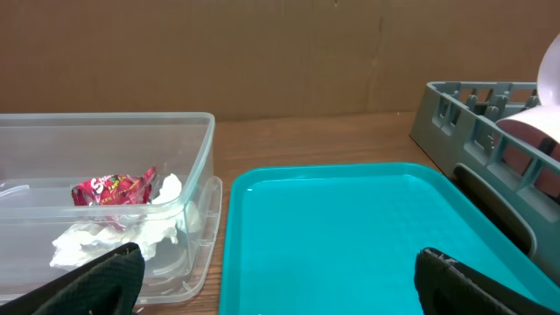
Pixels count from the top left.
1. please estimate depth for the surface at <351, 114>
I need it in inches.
25.3
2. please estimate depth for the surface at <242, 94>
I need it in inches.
23.0
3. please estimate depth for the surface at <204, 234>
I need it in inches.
12.3
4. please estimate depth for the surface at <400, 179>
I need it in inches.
16.6
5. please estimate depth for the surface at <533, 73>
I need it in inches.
26.1
